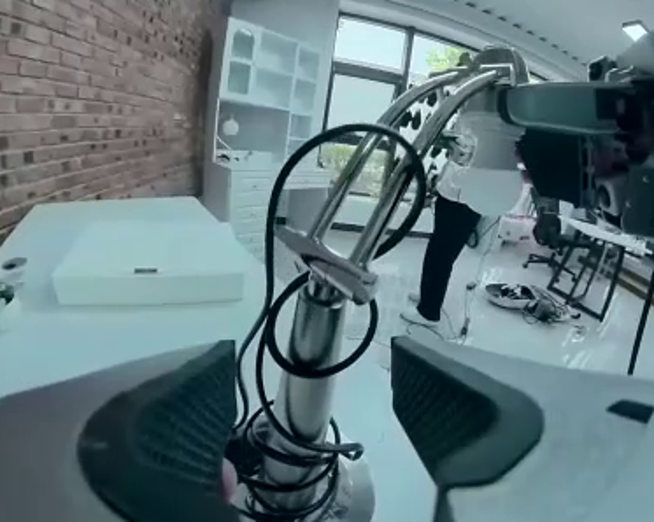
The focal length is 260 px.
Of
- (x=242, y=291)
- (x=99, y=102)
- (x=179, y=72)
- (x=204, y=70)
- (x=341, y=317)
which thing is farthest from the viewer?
(x=204, y=70)

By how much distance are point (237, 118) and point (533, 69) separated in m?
4.118

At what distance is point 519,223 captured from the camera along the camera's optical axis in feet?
10.412

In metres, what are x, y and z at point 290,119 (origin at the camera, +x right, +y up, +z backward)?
(-0.350, 1.336, -2.265)

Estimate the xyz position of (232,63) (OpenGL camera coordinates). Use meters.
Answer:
(-0.770, 1.570, -1.687)

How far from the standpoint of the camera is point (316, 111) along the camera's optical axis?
2.463m

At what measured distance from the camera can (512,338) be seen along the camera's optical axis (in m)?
1.654

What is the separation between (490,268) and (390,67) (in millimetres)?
2669

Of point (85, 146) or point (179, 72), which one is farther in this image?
point (179, 72)

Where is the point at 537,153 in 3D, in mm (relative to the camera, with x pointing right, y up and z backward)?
(173, 80, -171)

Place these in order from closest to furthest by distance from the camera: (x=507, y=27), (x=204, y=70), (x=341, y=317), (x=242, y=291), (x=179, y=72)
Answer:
1. (x=341, y=317)
2. (x=242, y=291)
3. (x=179, y=72)
4. (x=204, y=70)
5. (x=507, y=27)

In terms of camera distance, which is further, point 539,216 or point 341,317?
point 539,216

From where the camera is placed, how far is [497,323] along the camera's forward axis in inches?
71.06

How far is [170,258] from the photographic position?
1.445 ft

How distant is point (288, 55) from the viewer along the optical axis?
195.8 cm

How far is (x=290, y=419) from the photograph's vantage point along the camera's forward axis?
0.132 meters

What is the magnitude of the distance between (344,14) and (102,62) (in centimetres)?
290.0

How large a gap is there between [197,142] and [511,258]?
378.4cm

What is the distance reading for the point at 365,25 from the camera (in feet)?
7.913

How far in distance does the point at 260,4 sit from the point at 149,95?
75.66 inches

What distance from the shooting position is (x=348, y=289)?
0.326 ft

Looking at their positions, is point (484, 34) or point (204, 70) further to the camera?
point (484, 34)

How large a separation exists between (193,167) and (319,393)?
2.543 meters
